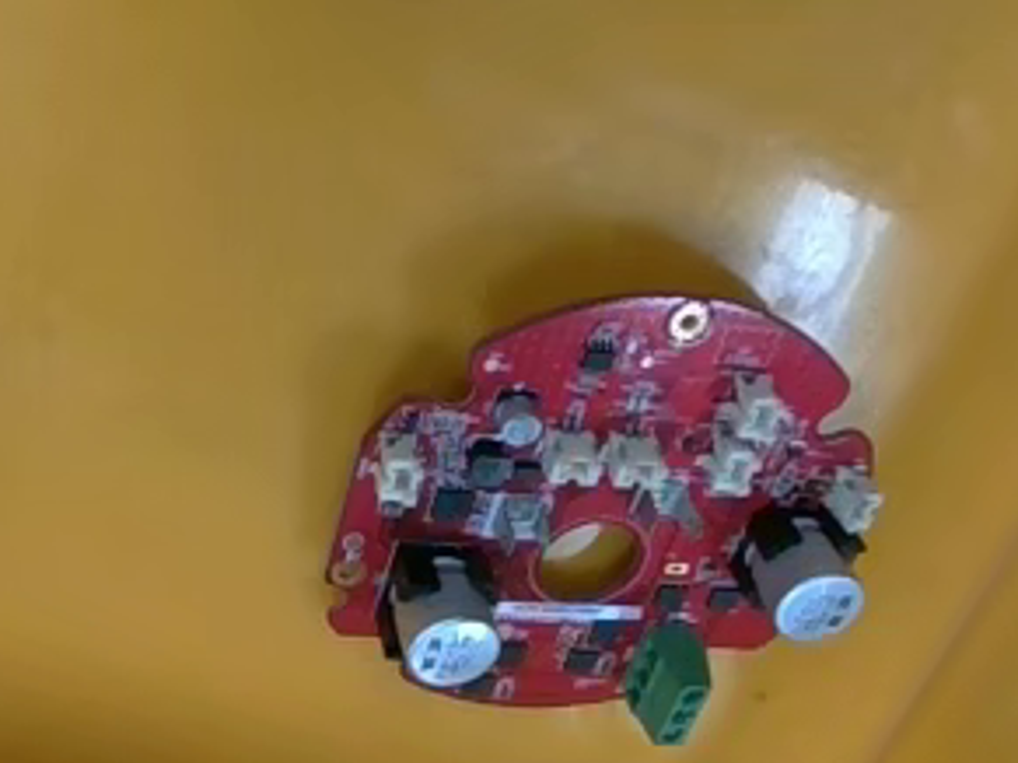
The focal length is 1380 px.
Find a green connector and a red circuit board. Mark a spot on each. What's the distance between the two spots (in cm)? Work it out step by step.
Green connector: at (669, 677), depth ≈ 24.3 cm
Red circuit board: at (680, 379), depth ≈ 21.8 cm
Gap across the image ≈ 5.4 cm
Depth gap = 24.3 - 21.8 = 2.5 cm
Straight-line distance = √(gap across the image² + depth gap²) = √(5.4² + 2.5²) = 6.0 cm
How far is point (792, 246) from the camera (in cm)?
22.7
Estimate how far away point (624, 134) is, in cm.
21.3
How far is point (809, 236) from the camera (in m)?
0.227
